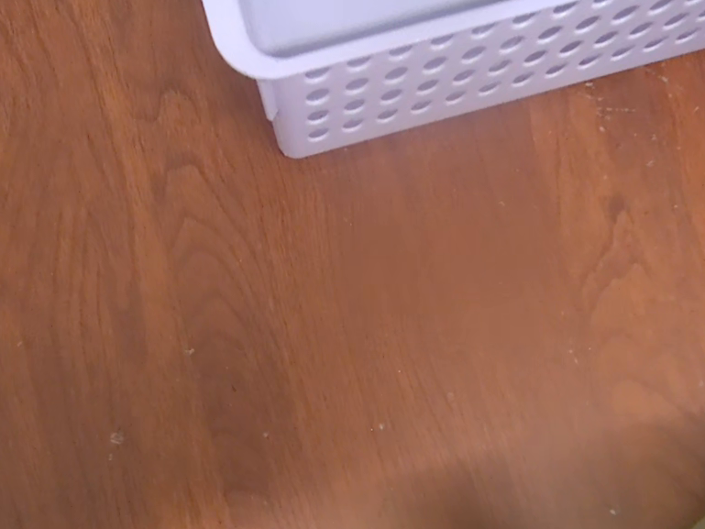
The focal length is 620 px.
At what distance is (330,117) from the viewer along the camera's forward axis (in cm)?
24.1

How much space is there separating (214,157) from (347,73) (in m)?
0.093

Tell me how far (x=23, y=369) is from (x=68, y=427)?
30 mm

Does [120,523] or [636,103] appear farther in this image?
[636,103]

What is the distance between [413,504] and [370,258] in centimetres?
10.0

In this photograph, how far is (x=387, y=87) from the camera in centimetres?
22.8

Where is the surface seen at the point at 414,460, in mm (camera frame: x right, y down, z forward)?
(26, 78, 252)

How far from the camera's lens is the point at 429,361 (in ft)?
0.861

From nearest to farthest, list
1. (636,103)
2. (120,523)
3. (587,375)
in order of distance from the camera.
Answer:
(120,523) → (587,375) → (636,103)

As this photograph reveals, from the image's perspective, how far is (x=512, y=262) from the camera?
0.898ft

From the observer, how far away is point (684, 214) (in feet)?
0.921

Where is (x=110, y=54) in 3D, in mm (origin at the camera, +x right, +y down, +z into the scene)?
(-109, -86, 290)

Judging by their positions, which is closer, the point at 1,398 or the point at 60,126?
the point at 1,398

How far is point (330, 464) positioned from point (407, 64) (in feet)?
0.483

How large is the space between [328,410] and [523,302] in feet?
0.314

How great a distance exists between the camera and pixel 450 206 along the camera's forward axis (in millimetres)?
279

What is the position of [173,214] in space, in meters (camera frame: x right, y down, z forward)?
(-0.078, -0.019, 0.274)

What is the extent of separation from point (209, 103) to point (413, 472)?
177 millimetres

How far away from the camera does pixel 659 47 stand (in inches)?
10.73

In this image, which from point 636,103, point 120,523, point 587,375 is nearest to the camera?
point 120,523

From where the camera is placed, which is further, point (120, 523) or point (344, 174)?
point (344, 174)

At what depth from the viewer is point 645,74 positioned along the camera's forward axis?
0.968 feet

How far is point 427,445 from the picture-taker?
25.4 cm
